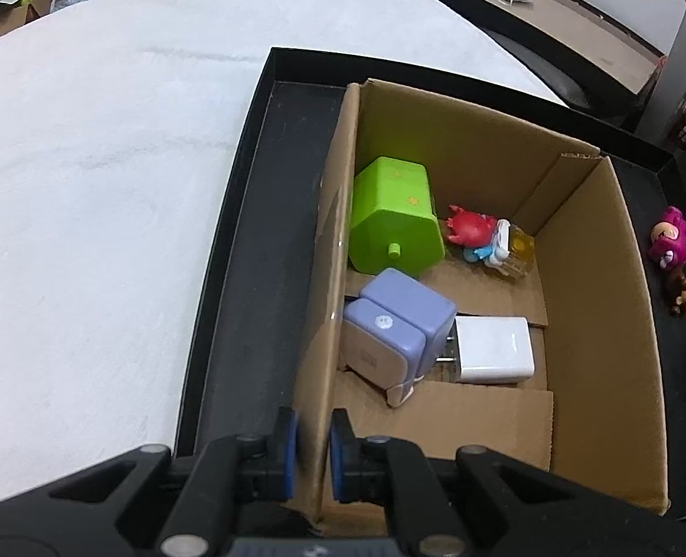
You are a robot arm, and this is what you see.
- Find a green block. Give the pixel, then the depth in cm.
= <394, 219>, 21.3 cm
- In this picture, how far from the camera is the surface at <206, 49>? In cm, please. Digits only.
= 36.0
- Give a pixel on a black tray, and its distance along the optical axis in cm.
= <249, 298>, 24.0 cm
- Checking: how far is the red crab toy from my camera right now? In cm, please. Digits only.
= 24.8
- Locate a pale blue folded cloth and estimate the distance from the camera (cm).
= No pale blue folded cloth in this image.
